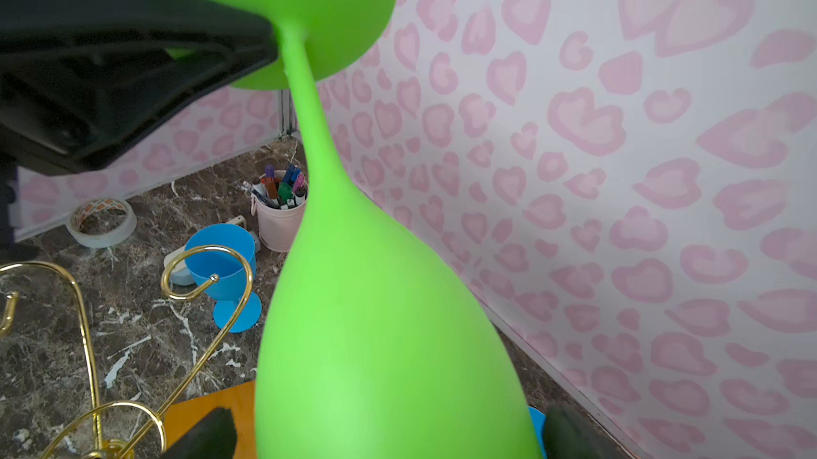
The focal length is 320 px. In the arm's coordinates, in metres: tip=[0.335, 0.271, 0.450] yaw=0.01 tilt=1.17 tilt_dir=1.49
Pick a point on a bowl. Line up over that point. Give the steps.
Bowl: at (378, 350)
Going straight down, the gripper lands at: (388, 424)
Offset right in the picture: about -0.011 m
Offset up in the picture: about 0.005 m
Picture right, in the arm's axes = (cos(yaw), sin(yaw)) = (cos(0.01), sin(0.01)) = (1.000, 0.010)
Picture up, in the arm's axes = (-sin(yaw), cos(yaw)) = (-0.010, 1.000)
Move = offset right * picture right + offset up * picture up = -0.011 * (1.000, 0.010) + 0.005 * (-0.010, 1.000) = (-0.011, 0.005) m
Goal = tip + move = (0.335, 0.271) + (-0.011, 0.005) = (0.324, 0.276) m
Distance to move = sqrt((-0.011)^2 + 0.005^2) = 0.012 m
Lined up to begin with (within 0.02 m)? 0.012 < 0.02, so yes
